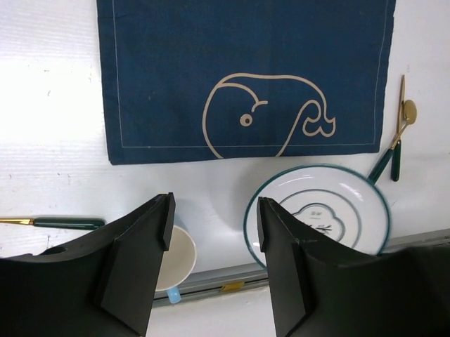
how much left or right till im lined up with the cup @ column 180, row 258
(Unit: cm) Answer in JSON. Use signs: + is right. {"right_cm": -4.8}
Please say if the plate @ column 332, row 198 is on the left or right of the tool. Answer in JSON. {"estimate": "right"}
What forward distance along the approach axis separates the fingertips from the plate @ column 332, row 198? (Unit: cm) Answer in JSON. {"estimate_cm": 11.8}
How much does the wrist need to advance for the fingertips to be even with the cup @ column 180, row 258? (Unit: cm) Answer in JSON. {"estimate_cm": 4.7}
